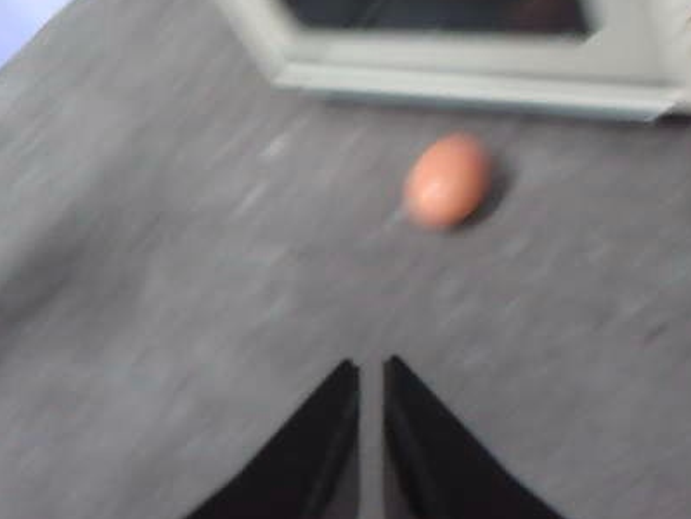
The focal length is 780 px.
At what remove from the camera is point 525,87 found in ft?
1.49

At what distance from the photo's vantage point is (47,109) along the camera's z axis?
30.09 inches

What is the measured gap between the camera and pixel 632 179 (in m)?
0.42

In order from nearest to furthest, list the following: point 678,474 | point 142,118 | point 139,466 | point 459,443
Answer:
point 459,443 → point 678,474 → point 139,466 → point 142,118

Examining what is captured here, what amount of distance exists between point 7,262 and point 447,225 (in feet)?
1.21

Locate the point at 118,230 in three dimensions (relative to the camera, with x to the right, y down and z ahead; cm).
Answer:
(-16.9, -2.2, 58.9)

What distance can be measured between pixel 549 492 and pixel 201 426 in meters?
0.20

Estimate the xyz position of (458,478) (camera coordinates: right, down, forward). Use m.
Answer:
(0.012, 0.023, 0.085)

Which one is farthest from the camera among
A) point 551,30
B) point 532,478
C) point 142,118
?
point 142,118

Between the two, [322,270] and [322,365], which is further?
[322,270]

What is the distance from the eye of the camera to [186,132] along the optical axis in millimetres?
638

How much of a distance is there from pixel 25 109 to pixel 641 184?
615 mm

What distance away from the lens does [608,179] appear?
1.406 ft

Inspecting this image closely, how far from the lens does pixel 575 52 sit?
412 mm

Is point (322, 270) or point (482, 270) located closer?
point (482, 270)

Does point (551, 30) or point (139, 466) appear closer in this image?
point (551, 30)

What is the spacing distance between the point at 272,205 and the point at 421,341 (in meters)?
0.17

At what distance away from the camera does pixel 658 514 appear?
1.043ft

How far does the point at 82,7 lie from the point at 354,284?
61.9 centimetres

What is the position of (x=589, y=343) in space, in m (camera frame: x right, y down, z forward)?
(0.116, 0.040, 0.374)

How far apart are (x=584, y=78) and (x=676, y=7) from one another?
0.254 feet

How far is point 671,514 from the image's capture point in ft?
1.04

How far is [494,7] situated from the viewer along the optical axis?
416 millimetres
